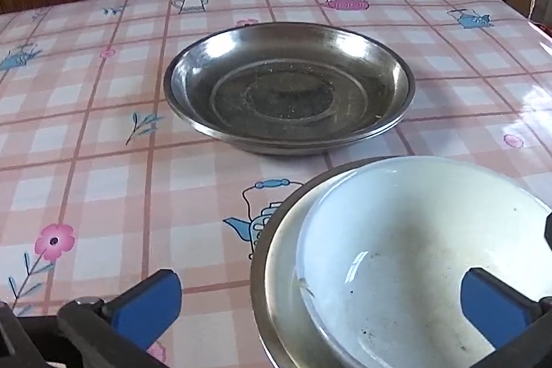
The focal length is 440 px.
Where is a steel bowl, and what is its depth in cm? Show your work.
Position in the image: (260, 87)
Opposite edges: (164, 88), (414, 88)
Apparent size = 414 - 164 = 250 px
Actual size ~ 20.3 cm
Distance from the camera = focal length * actual size / apparent size = 440 * 20.3 / 250 = 35.7 cm
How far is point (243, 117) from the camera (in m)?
0.351
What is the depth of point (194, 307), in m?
0.230
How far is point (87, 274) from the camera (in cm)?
23.8
